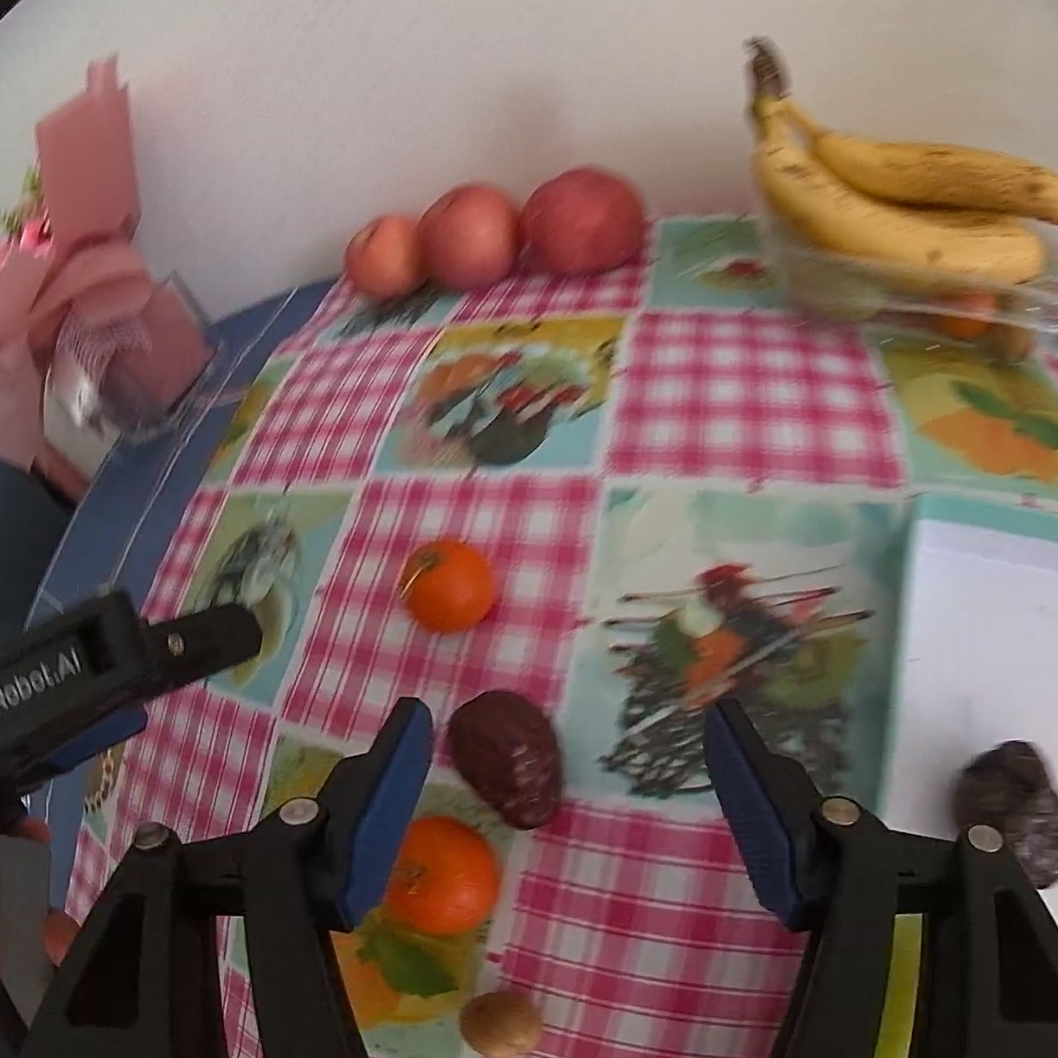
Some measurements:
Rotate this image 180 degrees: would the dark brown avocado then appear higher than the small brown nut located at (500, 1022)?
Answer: no
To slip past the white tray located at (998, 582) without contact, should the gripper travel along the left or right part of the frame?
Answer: left
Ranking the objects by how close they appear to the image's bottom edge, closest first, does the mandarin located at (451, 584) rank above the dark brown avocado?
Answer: no
